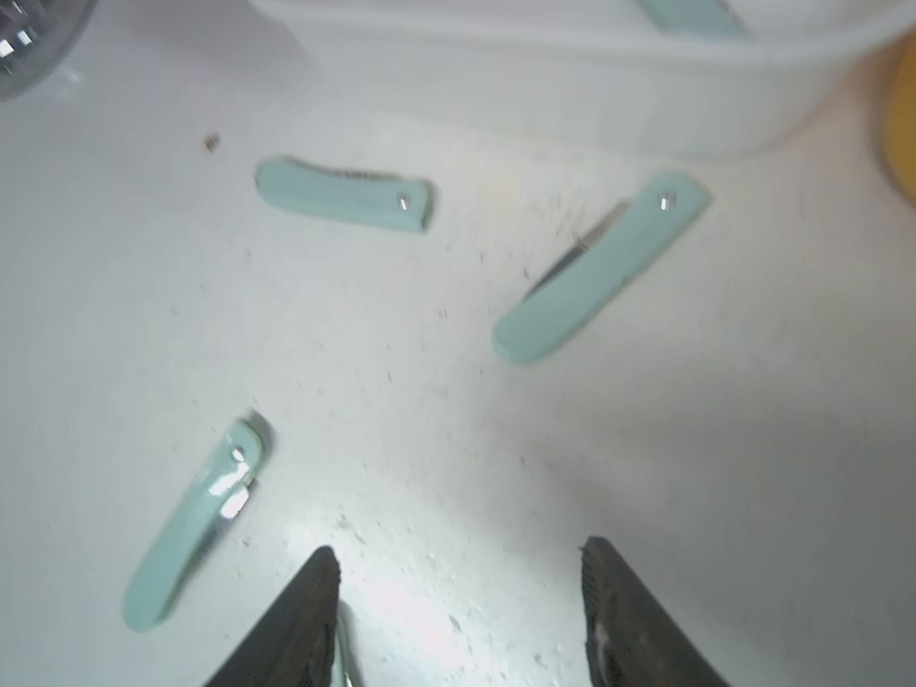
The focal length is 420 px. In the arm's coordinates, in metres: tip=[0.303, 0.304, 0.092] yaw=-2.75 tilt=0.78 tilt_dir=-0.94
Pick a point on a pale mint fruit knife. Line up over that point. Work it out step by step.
Pale mint fruit knife: pixel (616, 249)
Where the gripper would land: (471, 518)
Gap right in the image: about 0.062 m
Gap up in the image: about 0.099 m
Image right, in the arm's axes = (cos(yaw), sin(yaw)) = (cos(-2.75), sin(-2.75)) = (-0.924, -0.382)
Image up, in the arm's axes = (-sin(yaw), cos(yaw)) = (0.382, -0.924)
Move = gap right * image right + gap up * image up = 0.062 * (-0.924, -0.382) + 0.099 * (0.382, -0.924) = (-0.019, -0.115) m
New position = tip + move = (0.303, 0.304) + (-0.019, -0.115) = (0.284, 0.189) m
Length of the move = sqrt((-0.019)^2 + (-0.115)^2) = 0.117 m
Lined up already (within 0.02 m)? 0.117 >= 0.02, so no
